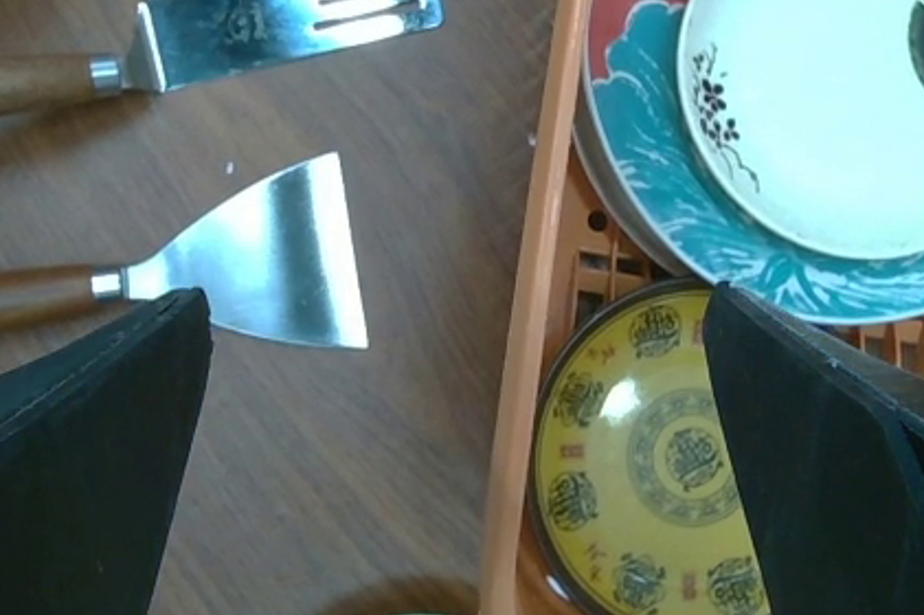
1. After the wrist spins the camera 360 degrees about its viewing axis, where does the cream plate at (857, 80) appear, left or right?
Right
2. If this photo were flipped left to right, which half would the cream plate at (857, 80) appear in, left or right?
Left
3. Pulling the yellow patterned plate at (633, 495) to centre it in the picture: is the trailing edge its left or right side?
Right
